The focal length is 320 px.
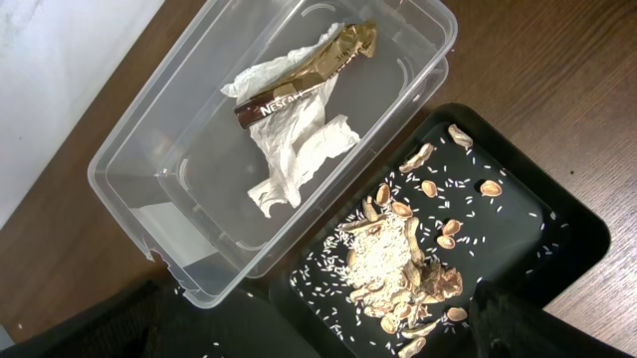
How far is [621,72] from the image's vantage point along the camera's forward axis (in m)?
0.293

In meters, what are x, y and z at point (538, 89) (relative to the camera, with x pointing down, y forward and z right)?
(-0.086, 0.308, 0.215)

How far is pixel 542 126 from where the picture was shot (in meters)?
0.307

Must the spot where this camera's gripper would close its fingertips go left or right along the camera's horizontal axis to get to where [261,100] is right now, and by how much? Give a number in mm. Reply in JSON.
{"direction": "left", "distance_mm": 54}

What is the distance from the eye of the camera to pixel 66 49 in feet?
1.195

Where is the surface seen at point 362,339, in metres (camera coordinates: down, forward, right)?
(0.174, 0.345, 0.051)

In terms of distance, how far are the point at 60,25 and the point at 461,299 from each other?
50.9cm

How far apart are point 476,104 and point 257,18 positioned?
24.3 centimetres

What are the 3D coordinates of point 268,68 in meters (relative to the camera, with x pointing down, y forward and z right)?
(-0.124, 0.364, -0.053)

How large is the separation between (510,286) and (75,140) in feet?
1.849

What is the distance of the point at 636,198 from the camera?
290 mm

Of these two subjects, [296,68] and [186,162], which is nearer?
[296,68]

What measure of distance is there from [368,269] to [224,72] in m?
0.269

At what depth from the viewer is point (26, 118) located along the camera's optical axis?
0.388m

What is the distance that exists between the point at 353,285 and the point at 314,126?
0.175 m

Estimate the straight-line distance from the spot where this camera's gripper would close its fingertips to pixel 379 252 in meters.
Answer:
0.259

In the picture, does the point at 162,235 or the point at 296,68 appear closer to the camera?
the point at 162,235

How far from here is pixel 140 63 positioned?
42.0 cm

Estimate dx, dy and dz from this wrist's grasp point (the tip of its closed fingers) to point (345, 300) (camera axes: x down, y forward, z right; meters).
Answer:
(0.098, 0.255, 0.033)

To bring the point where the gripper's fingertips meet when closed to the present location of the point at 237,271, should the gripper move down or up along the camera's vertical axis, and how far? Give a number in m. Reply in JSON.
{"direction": "down", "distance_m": 0.066}

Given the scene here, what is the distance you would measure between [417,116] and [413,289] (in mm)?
179

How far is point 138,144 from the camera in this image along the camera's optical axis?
1.090ft

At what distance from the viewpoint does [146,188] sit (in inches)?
14.19

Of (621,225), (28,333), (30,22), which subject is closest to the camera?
(621,225)

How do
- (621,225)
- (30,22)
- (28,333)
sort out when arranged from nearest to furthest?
(621,225), (30,22), (28,333)

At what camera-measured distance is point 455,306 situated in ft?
1.061

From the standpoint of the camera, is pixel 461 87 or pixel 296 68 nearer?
pixel 461 87
